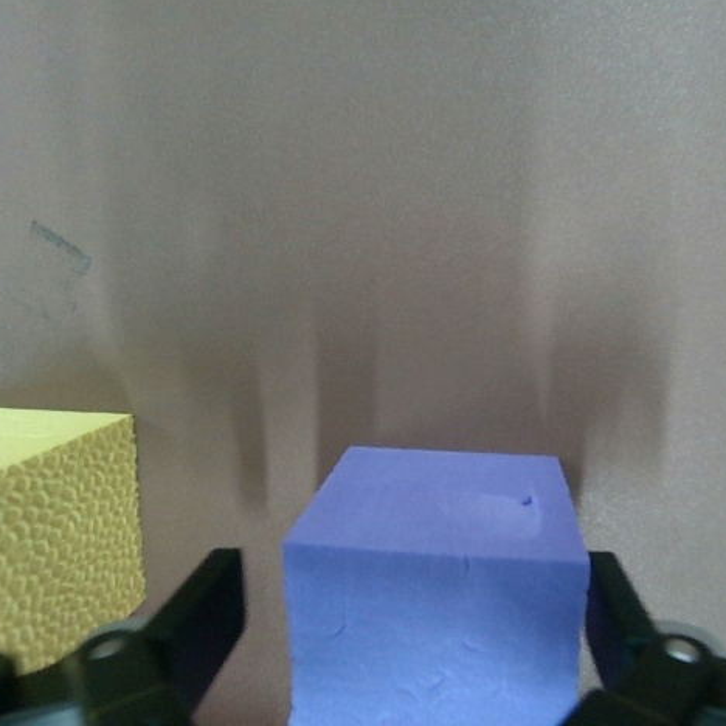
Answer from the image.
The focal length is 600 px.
- Vertical direction from the gripper's centerline to the purple block in wrist view: up
- sideways offset of the purple block from fingertips (centimeters; positive means right): +0.8
